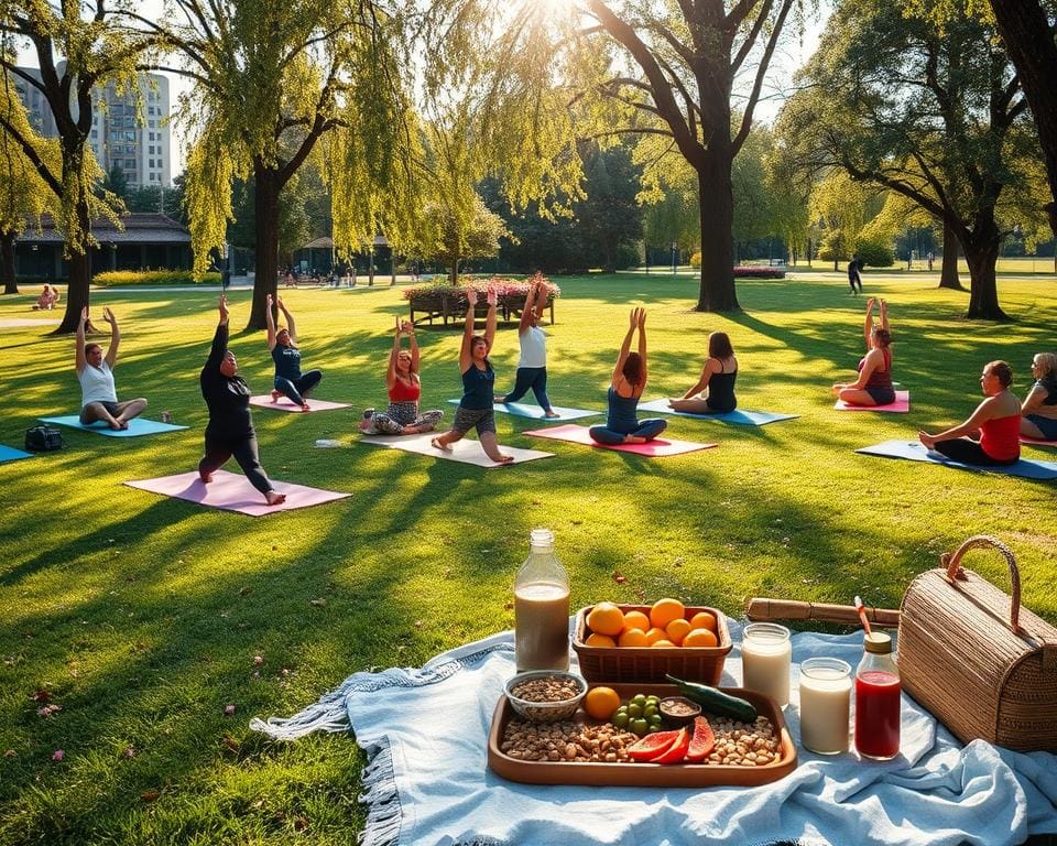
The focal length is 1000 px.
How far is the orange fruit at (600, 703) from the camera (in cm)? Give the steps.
Opposite edges: (583, 703), (620, 703)
Real size ≈ 14.6 cm
Apparent size = 620 - 583 = 37 px
Depth = focal length × real size / apparent size = 1000 × 14.6 / 37 = 394.6 cm
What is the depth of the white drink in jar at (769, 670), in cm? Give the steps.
Opposite edges: (780, 624), (777, 705)
Real size ≈ 32.6 cm
Apparent size = √((780 - 777)² + (705 - 624)²) = 81 px
Depth = focal length × real size / apparent size = 1000 × 32.6 / 81 = 402.5 cm
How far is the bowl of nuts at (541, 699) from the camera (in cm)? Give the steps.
Opposite edges: (504, 691), (587, 691)
Real size ≈ 32.4 cm
Apparent size = 587 - 504 = 83 px
Depth = focal length × real size / apparent size = 1000 × 32.4 / 83 = 390.4 cm
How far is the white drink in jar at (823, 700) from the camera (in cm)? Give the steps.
Opposite edges: (826, 656), (826, 755)
Real size ≈ 36.9 cm
Apparent size = 755 - 656 = 99 px
Depth = focal length × real size / apparent size = 1000 × 36.9 / 99 = 372.7 cm
